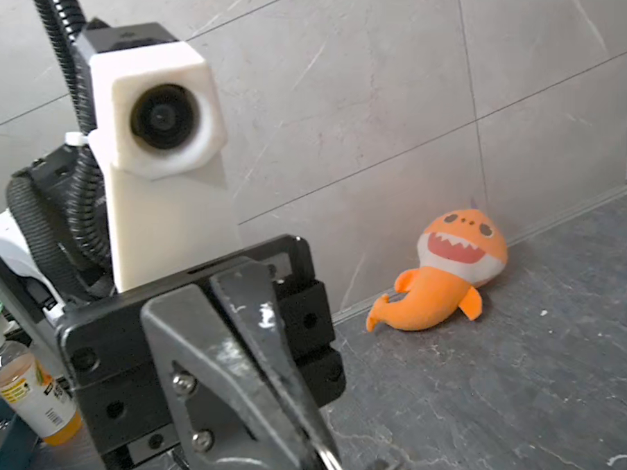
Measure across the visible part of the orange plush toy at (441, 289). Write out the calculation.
Physical span: about 18.5 cm
Edges: (413, 330), (489, 219)
Apparent span = sqrt((489 - 413)^2 + (330 - 219)^2) = 135 px
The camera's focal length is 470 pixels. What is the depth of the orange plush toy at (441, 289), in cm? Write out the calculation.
Distance from the camera = focal length * physical span / apparent span = 470 * 18.5 / 135 = 64.4 cm
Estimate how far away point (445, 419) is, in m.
0.550
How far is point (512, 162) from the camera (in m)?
0.783
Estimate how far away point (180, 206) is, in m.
0.170
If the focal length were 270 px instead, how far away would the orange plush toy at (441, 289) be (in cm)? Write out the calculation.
Distance from the camera = focal length * physical span / apparent span = 270 * 18.5 / 135 = 37.0 cm
